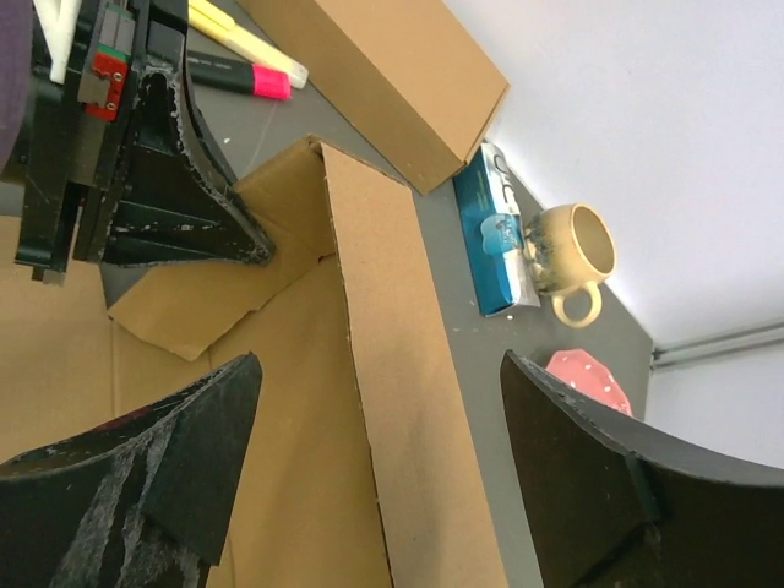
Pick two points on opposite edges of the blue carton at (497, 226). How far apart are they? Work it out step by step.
Actual size ≈ 6.2 cm
Endpoints: (464, 234), (521, 221)
Apparent size = √((521 - 464)² + (234 - 221)²) = 58 px
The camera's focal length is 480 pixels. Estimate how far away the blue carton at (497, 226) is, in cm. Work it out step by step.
Distance from the camera = focal length × actual size / apparent size = 480 × 6.2 / 58 = 51.3 cm
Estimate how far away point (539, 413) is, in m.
0.113
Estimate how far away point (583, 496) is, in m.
0.088
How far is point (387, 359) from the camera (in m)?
0.165
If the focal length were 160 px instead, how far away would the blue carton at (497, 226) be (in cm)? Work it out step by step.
Distance from the camera = focal length × actual size / apparent size = 160 × 6.2 / 58 = 17.1 cm
